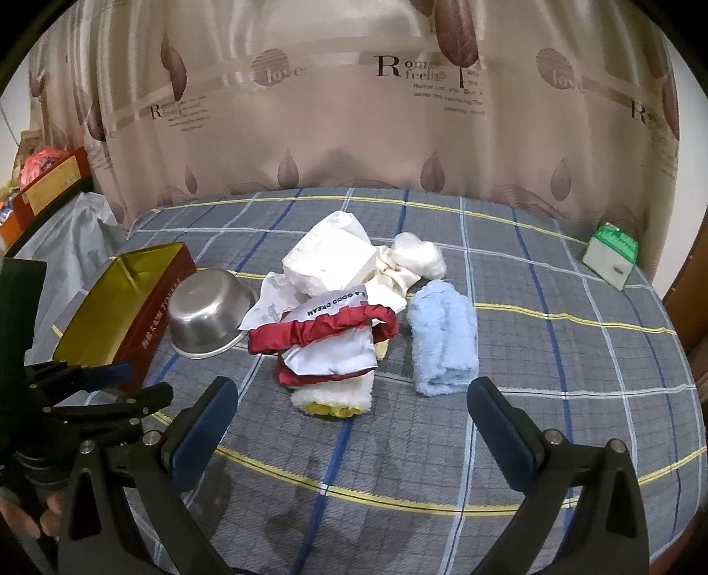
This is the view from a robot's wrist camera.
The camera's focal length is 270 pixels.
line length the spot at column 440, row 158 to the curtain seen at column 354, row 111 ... 17 cm
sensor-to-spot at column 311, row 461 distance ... 18 cm
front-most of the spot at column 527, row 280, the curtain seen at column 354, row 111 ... The spot at column 527, row 280
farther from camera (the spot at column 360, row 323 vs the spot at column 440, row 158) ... The spot at column 440, row 158
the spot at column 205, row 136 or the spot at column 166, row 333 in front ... The spot at column 166, row 333
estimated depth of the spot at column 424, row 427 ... 20 cm
